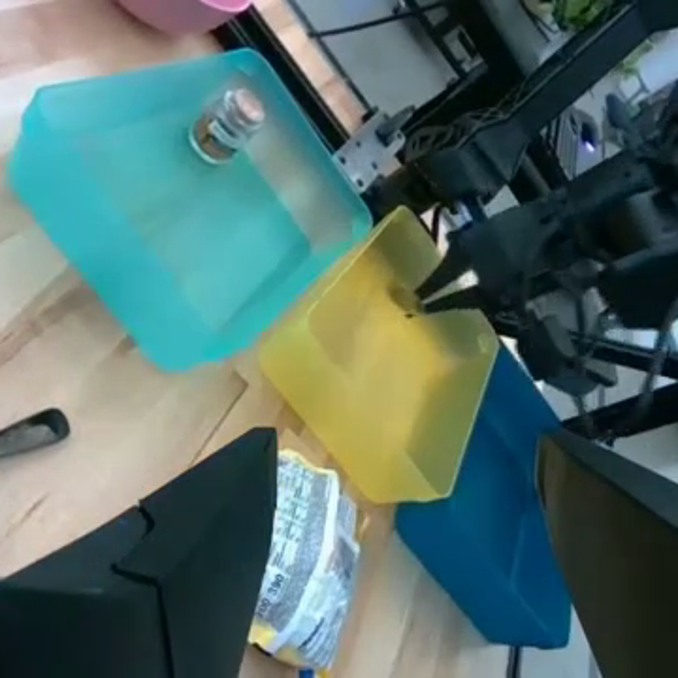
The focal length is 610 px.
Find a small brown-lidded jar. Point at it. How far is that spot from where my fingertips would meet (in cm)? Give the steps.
Where the fingertips would meet: pixel (414, 451), depth ≈ 11.0 cm
Small brown-lidded jar: pixel (228, 123), depth ≈ 48.7 cm
Ahead = object depth − fingertip depth = 48.7 − 11.0 = 37.7 cm
Right of the fingertips ≈ -11.3 cm
Down from the fingertips ≈ -19.6 cm
Total distance = √(ahead² + right² + down²) = √(37.7² + (-11.3)² + (-19.6)²) = 44.0 cm
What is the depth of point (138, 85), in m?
0.42
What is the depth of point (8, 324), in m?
0.34
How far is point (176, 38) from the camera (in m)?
0.55
